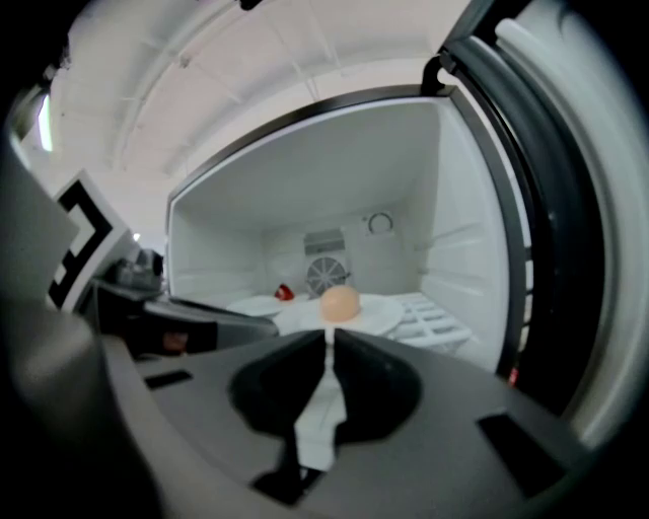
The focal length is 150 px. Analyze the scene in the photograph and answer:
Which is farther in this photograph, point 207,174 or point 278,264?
point 278,264

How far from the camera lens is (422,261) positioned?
210mm

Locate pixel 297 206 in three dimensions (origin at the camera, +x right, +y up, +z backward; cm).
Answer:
(-5.3, 8.8, -25.4)

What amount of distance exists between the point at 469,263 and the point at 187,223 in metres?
0.365

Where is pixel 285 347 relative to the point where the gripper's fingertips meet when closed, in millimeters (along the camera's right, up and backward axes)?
(-16, 4, 33)

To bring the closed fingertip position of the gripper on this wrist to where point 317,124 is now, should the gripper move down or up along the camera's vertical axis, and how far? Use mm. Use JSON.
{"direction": "up", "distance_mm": 165}

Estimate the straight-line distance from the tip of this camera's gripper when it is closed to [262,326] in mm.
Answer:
45

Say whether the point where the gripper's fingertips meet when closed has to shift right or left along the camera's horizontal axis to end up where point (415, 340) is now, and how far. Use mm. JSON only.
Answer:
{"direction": "right", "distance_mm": 79}

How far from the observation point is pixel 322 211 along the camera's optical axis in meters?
0.288

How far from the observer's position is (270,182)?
17.6cm

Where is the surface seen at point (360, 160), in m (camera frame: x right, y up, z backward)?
(0.036, 0.107, -0.151)

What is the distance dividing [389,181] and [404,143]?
0.074m

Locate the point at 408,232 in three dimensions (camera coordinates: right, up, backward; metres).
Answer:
(0.145, 0.044, -0.256)

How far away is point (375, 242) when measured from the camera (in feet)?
0.939

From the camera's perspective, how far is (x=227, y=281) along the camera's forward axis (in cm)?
26.6

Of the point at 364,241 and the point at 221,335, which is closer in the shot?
the point at 221,335

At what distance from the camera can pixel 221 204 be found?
0.657 feet

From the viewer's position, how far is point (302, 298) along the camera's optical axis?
0.940ft

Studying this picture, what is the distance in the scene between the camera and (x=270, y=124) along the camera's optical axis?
0.114 meters

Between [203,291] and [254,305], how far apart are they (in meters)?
0.094

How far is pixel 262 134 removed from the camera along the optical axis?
11.7cm

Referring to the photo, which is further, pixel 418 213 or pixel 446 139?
pixel 418 213

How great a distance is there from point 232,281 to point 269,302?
0.087 meters

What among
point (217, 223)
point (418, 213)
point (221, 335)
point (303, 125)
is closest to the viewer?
point (221, 335)

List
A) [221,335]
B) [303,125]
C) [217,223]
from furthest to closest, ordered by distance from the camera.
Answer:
[217,223], [303,125], [221,335]

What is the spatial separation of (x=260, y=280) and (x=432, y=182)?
375mm

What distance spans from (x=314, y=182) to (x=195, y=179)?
161 mm
